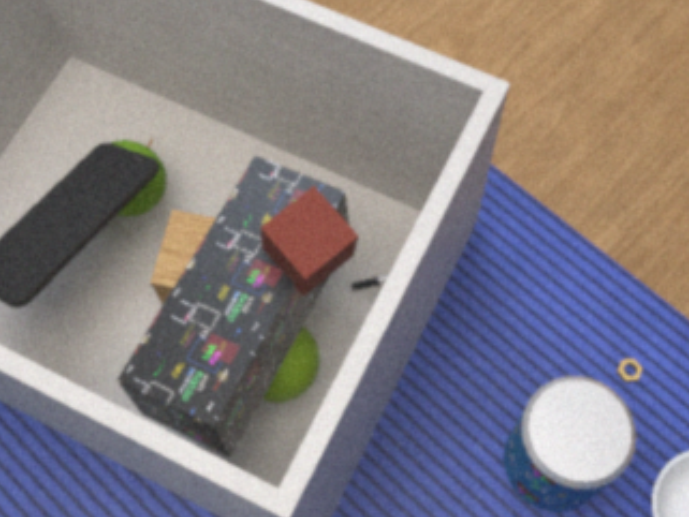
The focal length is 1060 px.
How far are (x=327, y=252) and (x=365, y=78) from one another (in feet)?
0.447

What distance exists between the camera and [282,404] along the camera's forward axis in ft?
2.664

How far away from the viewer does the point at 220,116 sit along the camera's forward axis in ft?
2.932

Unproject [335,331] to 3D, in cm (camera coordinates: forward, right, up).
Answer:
(83.3, -0.7, -5.7)

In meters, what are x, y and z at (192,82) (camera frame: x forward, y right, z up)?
(0.859, -0.125, 0.144)

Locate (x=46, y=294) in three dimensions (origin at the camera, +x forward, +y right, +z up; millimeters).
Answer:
(849, -240, -29)

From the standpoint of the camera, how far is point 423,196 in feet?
2.760

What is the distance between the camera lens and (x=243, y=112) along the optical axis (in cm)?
86.3

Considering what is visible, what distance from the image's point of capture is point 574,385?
0.704m

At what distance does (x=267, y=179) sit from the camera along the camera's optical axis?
72.5 centimetres

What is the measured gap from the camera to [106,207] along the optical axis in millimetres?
766

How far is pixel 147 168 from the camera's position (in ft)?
2.566

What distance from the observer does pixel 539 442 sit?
0.690 meters
